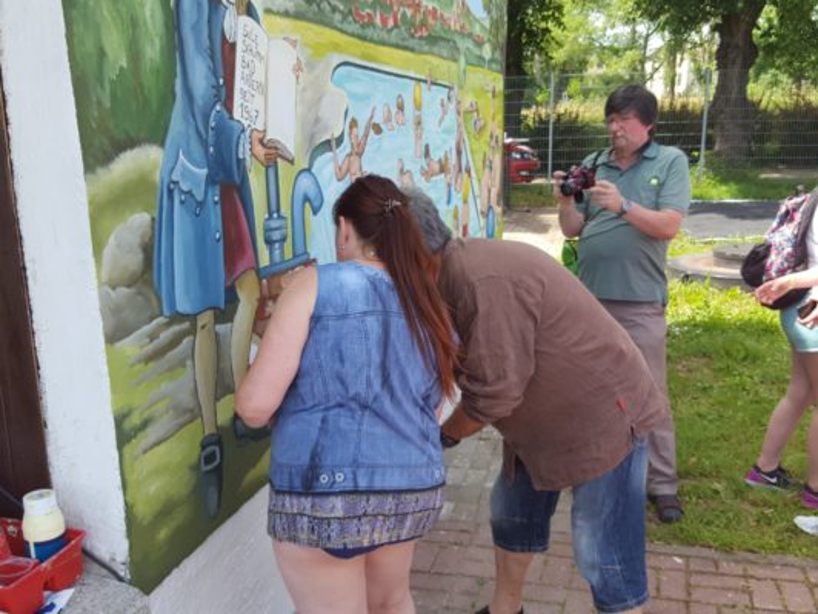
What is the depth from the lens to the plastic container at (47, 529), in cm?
176.8
